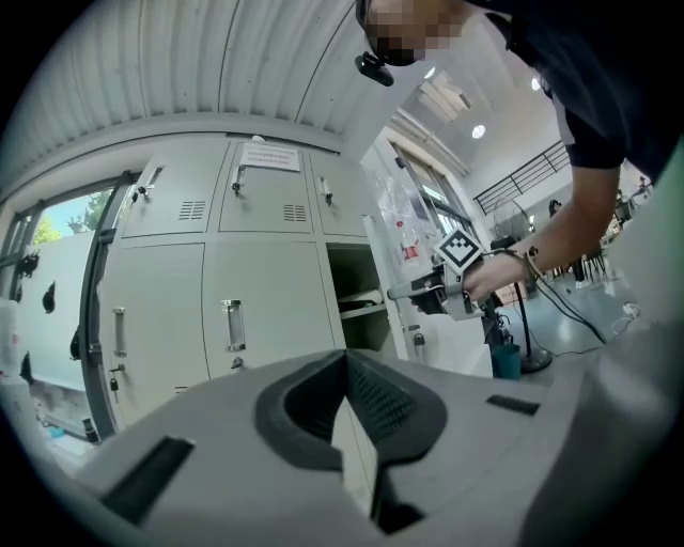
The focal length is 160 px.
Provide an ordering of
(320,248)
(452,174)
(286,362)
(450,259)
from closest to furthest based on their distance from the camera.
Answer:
(286,362)
(450,259)
(320,248)
(452,174)

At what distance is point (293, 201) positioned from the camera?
1.560ft

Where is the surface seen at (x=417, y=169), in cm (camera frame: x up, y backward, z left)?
(257.1, -346.3, -188.8)

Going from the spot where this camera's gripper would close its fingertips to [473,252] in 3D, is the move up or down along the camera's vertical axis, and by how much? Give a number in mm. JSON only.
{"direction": "up", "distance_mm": 84}

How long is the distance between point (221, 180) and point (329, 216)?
36.5cm

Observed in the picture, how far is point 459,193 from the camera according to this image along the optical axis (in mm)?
4323

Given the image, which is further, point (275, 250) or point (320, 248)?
point (320, 248)

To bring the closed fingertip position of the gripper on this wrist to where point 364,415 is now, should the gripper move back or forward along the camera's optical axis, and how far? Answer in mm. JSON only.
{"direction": "back", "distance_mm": 31}

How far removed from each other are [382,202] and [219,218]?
0.721m

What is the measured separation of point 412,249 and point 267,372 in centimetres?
71.0

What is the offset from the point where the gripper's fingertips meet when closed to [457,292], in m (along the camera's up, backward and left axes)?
(0.017, -0.128, -0.188)

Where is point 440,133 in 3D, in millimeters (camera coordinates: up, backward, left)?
(3944, -3319, -2804)

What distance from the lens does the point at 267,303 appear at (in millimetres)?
344

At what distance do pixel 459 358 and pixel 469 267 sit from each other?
20.54 inches

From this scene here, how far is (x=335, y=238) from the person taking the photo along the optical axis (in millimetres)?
496

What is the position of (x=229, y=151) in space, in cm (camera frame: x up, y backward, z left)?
(42.9, -42.5, 40.5)

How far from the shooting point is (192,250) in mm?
298

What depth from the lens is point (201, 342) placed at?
0.824 feet

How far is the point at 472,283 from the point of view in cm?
24.4

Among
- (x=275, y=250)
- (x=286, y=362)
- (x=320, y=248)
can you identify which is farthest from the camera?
(x=320, y=248)

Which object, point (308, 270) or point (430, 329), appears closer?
point (308, 270)

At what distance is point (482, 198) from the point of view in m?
4.223

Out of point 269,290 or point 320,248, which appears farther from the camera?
point 320,248

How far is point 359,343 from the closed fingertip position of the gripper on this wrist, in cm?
80.1

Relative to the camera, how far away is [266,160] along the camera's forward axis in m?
0.480

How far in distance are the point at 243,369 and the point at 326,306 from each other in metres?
0.242

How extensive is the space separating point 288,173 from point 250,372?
60.7 cm
